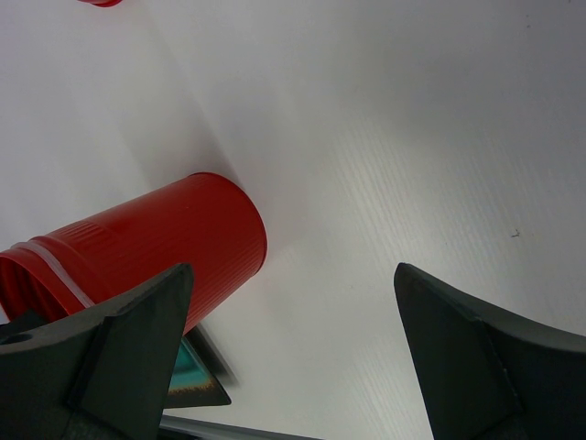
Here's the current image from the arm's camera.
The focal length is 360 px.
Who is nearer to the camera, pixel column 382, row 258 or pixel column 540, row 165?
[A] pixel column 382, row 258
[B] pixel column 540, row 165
B
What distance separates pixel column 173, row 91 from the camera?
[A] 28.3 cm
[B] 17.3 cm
A
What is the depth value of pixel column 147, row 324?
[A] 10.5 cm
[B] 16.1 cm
A
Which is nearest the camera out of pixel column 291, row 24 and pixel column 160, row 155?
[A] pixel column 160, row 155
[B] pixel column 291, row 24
B
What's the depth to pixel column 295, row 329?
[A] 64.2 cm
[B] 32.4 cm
B
